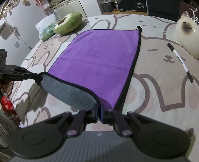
[request] Between the surface at [113, 65] and the surface at [25, 108], which is at greater depth?
[reply] The surface at [25, 108].
[request] How far does the camera sit from the surface at [144, 15]? A rough figure will do.
[reply] 348mm.
[request] Which is more close to camera, the surface at [140, 96] or the surface at [37, 28]?
[reply] The surface at [140, 96].
[request] how far between the surface at [113, 65] and the surface at [52, 94]
A rough figure will do.
[reply] 201mm.
[request] i need the depth for the surface at [36, 60]
A rough figure will do.
[reply] 437mm.
[request] What is the depth value of the surface at [52, 94]? A rough figure will do.
[reply] 257mm.
[request] Measure the surface at [140, 96] to the surface at [25, 108], straight line. A rough figure will do.
[reply] 420mm.
